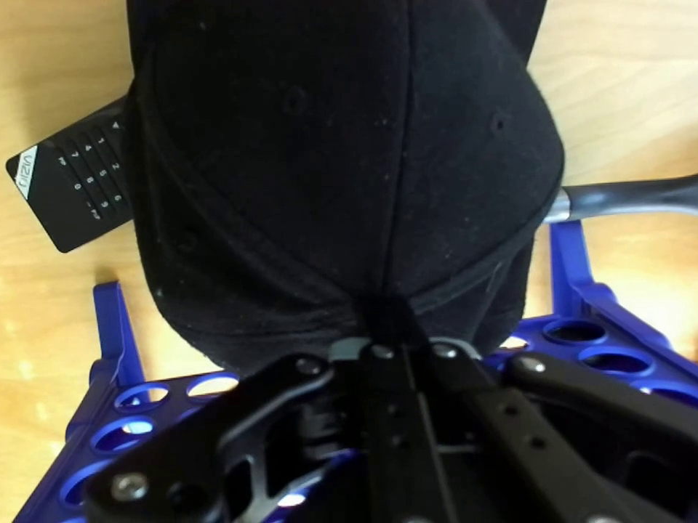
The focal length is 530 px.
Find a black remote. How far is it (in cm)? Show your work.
Pixel: (65, 171)
Edges: (62, 129), (115, 227)
Span in pixels = √((115 - 62)² + (227 - 129)²) = 111 px
True span ≈ 5.4 cm
Distance from the camera = focal length · true span / span in pixels = 530 · 5.4 / 111 = 25.8 cm
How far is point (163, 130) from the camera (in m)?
0.17
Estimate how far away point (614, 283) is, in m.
0.32
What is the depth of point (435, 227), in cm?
16.3
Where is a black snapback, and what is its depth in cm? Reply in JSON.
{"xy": [342, 146], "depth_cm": 15.8}
